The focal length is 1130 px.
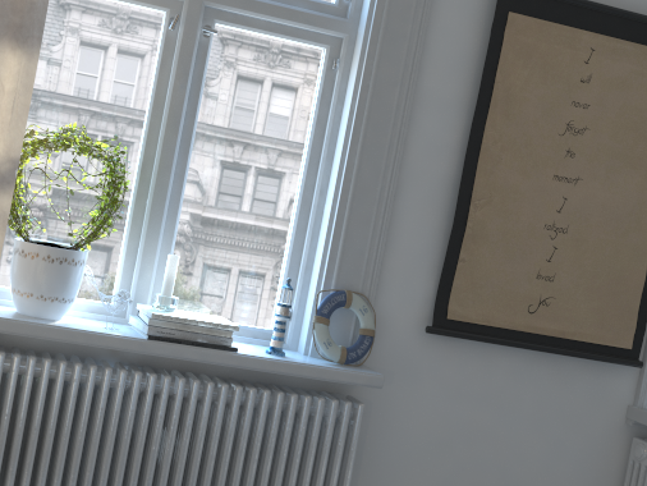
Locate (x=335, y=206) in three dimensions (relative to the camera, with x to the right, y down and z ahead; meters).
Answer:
(0.04, -0.11, 3.53)

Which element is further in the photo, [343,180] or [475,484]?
[475,484]

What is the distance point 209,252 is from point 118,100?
547mm

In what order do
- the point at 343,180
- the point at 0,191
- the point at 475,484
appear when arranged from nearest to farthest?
the point at 0,191, the point at 343,180, the point at 475,484

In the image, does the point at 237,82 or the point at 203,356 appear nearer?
the point at 203,356

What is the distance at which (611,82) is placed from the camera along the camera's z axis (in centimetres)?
374

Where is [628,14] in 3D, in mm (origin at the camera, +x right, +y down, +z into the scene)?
(979, -735, 3728)

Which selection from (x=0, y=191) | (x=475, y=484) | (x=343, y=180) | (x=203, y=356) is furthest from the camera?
(x=475, y=484)

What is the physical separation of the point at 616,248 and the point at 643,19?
2.45ft

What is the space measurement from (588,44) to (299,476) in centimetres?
165

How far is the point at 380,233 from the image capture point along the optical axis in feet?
11.6

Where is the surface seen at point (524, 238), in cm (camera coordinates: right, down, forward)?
(64, -1, 369)

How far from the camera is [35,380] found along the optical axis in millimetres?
3271

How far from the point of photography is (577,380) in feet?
12.6

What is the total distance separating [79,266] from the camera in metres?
3.21

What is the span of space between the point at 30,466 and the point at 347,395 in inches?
39.3

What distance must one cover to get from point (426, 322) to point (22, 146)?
1.40m

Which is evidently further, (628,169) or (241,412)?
(628,169)

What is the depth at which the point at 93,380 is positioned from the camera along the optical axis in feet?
10.4

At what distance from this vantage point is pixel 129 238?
3.43m

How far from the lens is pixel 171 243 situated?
347cm

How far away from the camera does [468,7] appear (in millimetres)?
3609

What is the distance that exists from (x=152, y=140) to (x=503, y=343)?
129cm
